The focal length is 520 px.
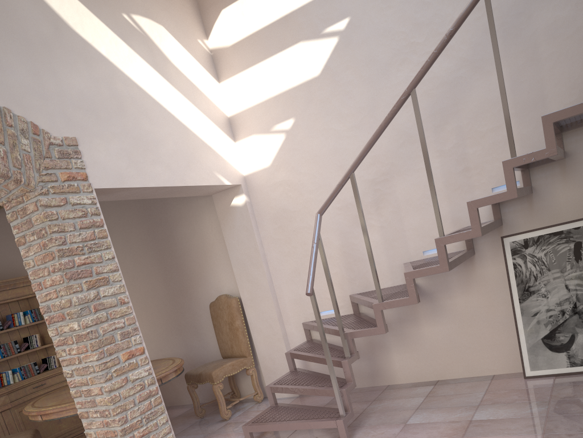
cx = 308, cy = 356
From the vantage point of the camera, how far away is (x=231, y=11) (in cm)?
471

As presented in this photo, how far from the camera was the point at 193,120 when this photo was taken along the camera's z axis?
4.59 metres

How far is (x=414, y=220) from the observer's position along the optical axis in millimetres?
4499

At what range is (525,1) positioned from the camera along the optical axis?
3.68 meters

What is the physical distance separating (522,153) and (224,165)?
263 centimetres

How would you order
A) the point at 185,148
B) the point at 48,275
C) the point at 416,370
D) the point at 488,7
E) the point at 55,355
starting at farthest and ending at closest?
the point at 55,355, the point at 416,370, the point at 185,148, the point at 48,275, the point at 488,7

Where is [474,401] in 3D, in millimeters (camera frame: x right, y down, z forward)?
(1307, 347, 4074)

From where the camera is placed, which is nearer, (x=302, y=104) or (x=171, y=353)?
(x=302, y=104)

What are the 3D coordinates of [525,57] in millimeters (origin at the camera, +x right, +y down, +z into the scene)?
(1582, -2186, 3776)

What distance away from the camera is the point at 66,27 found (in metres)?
3.56

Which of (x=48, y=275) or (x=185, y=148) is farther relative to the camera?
(x=185, y=148)

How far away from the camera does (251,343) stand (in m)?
5.73

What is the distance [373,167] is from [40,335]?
4.32 metres

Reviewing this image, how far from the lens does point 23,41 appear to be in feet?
10.7

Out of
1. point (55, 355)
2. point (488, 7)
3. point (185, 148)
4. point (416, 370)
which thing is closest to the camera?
point (488, 7)

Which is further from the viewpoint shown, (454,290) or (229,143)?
(229,143)

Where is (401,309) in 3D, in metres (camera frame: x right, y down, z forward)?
(0.86, -0.44, 4.79)

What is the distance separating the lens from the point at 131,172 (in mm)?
3902

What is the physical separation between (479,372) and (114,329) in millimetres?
3076

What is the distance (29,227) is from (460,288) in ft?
11.0

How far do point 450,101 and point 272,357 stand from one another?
9.54 feet

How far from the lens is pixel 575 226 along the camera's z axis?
12.6 ft

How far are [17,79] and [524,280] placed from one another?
3801 mm
